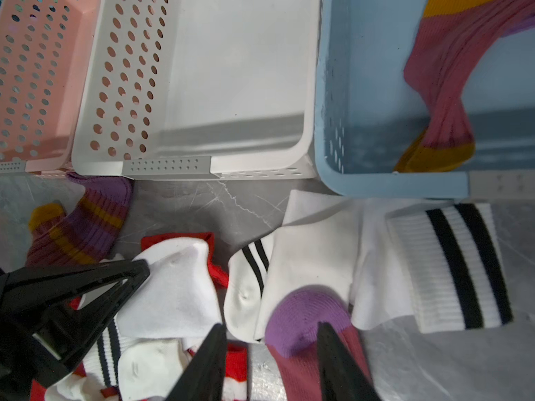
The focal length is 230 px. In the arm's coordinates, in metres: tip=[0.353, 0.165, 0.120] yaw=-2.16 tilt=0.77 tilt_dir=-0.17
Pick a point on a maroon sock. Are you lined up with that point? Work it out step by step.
Maroon sock: pixel (303, 313)
Going straight down, the gripper lands at: (309, 302)
Gap right in the picture ≈ -0.004 m
Gap up in the picture ≈ -0.007 m
Picture right, in the arm's axes = (cos(yaw), sin(yaw)) = (cos(-2.16), sin(-2.16)) = (-0.556, -0.831)
Picture up, in the arm's axes = (-sin(yaw), cos(yaw)) = (0.831, -0.556)
Move = gap right · picture right + gap up · picture up = -0.004 · (-0.556, -0.831) + (-0.007) · (0.831, -0.556) = (-0.004, 0.007) m
Goal = tip + move = (0.353, 0.165) + (-0.004, 0.007) = (0.349, 0.172) m
Distance to move = √((-0.004)² + 0.007²) = 0.008 m
Lined up (within 0.02 m)? 0.008 < 0.02, so yes
